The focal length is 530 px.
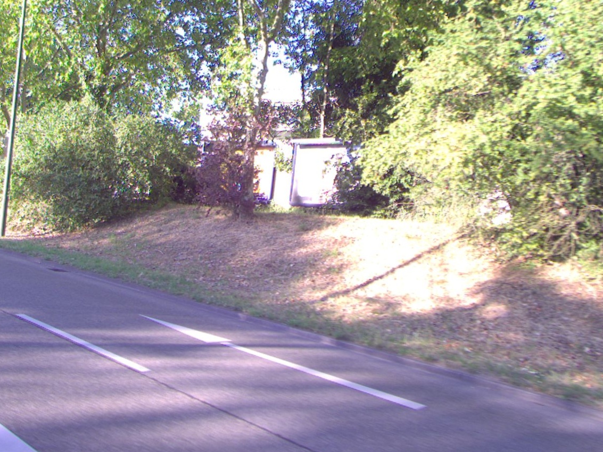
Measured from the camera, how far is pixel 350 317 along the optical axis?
10032mm

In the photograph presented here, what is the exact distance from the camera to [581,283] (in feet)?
34.4

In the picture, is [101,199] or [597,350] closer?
[597,350]

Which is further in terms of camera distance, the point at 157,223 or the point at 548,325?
the point at 157,223

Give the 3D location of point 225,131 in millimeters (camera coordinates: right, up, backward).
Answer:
(-2597, 3065, -17661)

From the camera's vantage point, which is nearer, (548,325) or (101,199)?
(548,325)

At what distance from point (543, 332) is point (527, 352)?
1.07m

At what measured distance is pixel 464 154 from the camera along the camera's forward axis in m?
9.05

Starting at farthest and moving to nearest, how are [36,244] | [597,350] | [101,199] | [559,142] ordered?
[101,199], [36,244], [559,142], [597,350]

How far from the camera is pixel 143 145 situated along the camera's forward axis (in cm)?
2089

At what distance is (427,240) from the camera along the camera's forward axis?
14.3m

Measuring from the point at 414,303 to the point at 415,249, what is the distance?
2873 mm

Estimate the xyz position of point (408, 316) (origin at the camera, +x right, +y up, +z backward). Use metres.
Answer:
(2.06, -1.69, -10.28)

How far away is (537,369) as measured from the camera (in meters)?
7.74

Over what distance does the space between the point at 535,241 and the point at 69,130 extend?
1712 centimetres

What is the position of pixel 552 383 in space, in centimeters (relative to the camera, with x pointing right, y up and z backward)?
(326, -197, -701)

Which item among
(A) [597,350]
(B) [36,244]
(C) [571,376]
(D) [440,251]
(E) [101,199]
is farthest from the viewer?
(E) [101,199]

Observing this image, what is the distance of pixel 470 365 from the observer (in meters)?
7.53

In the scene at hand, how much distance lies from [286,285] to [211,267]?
113 inches

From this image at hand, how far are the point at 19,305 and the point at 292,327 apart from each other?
440 cm

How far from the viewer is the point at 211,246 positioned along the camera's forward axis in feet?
53.3

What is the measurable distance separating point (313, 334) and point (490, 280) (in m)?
4.68

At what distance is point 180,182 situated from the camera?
2871cm
